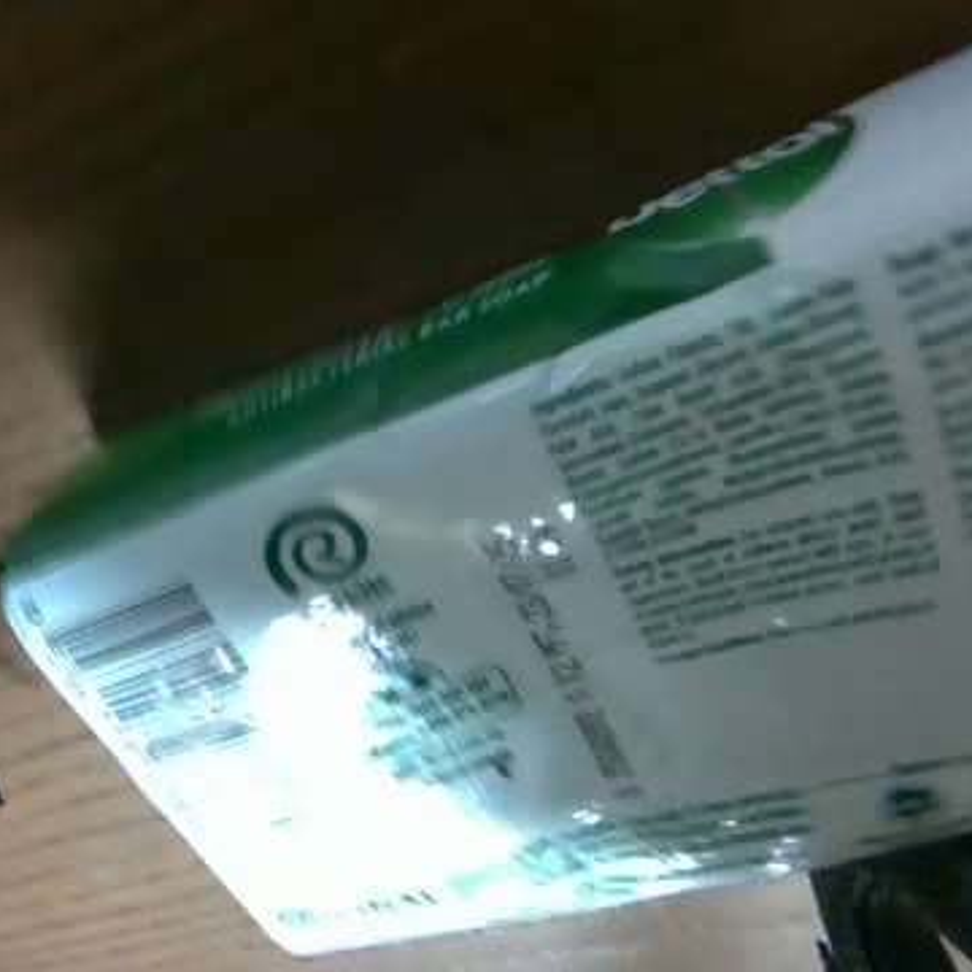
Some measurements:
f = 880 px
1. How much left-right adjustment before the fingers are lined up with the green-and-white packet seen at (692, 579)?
Maybe 0.023 meters to the right.
